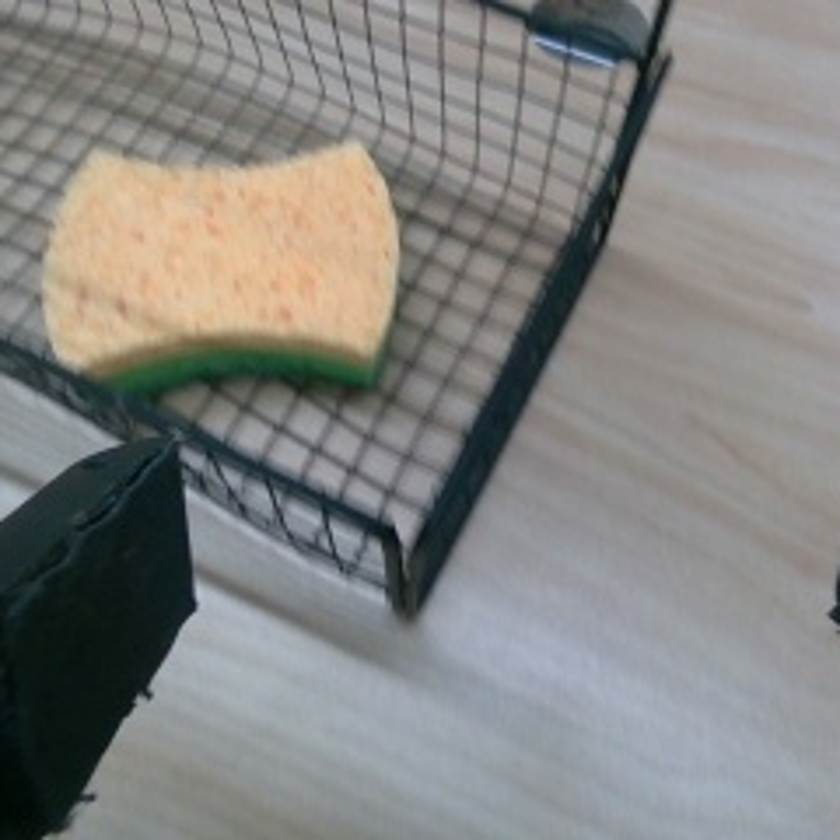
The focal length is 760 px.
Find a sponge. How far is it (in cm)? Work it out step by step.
Position in the image: (222, 271)
Opposite edges: (42, 273), (396, 263)
Size in the image = √((396 - 42)² + (273 - 263)²) = 354 px
Physical size ≈ 10.1 cm
Depth = focal length · physical size / size in the image = 760 · 10.1 / 354 = 21.7 cm
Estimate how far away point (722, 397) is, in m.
0.236
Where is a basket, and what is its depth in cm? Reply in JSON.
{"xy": [495, 96], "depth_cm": 28.7}
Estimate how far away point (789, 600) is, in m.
0.208
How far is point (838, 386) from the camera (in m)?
0.239
